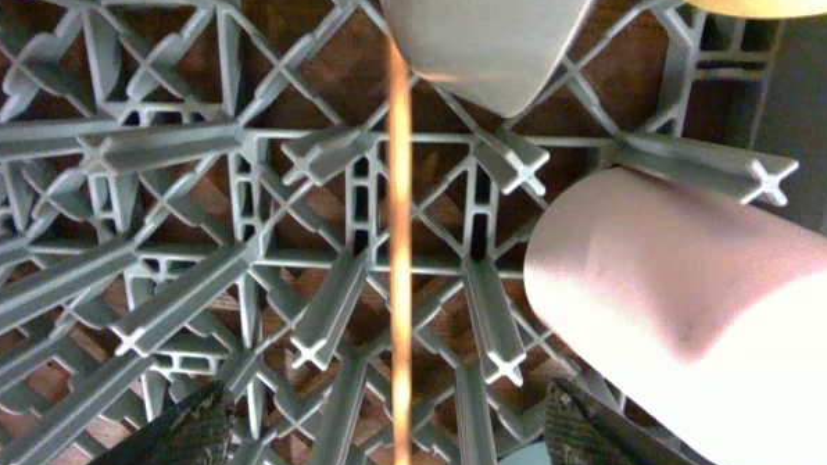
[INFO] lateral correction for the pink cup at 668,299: right
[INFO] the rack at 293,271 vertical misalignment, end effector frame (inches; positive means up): -1.2
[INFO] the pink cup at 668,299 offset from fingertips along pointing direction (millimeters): 20
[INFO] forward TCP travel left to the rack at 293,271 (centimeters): 11.0
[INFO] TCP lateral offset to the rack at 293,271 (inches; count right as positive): -1.7
